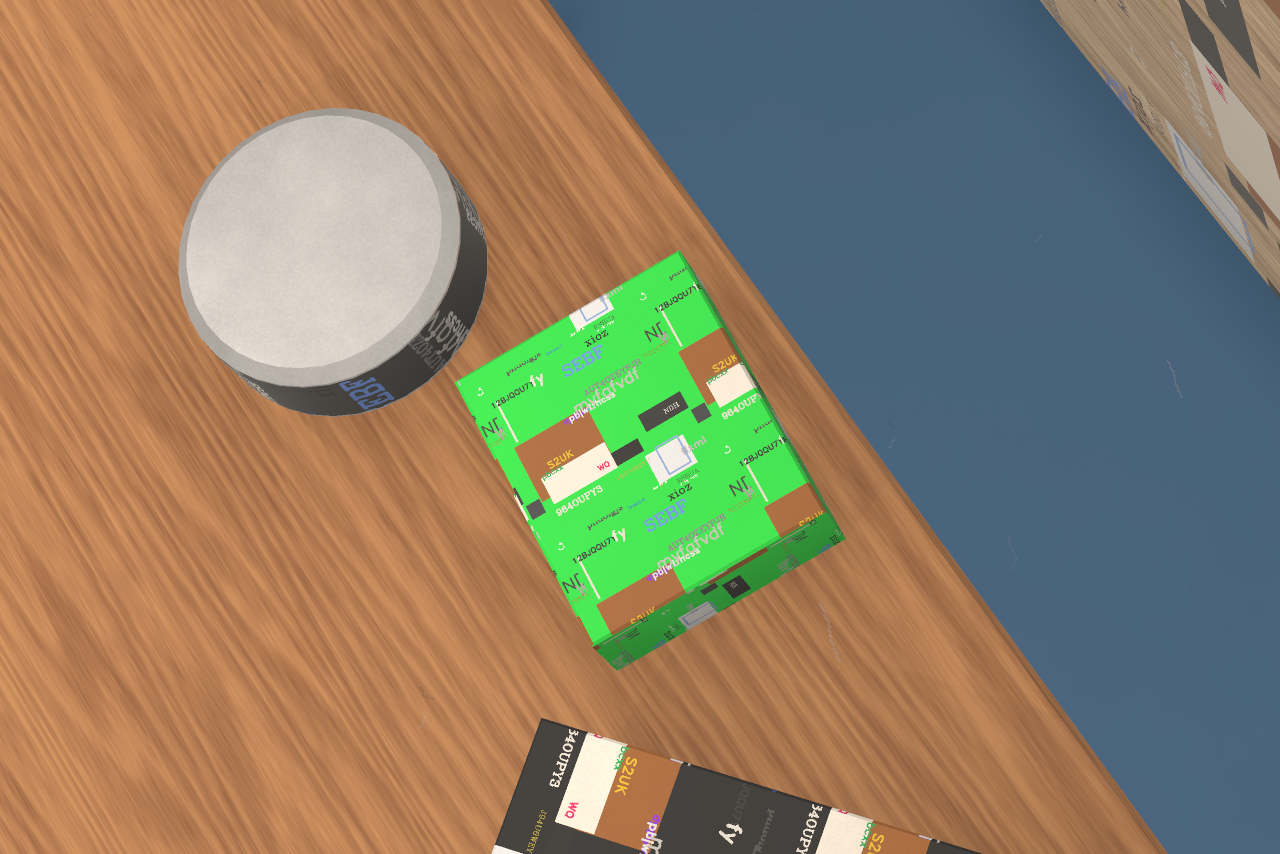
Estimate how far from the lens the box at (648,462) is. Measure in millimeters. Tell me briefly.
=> The box at (648,462) appears at a camera distance of 1045 mm.
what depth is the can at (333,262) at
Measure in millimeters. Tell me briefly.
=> Seen from the camera, the can at (333,262) lies at a depth of 1081 mm.
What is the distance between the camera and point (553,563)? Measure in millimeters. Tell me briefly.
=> Along the camera's viewing axis, point (553,563) is 1043 mm out.
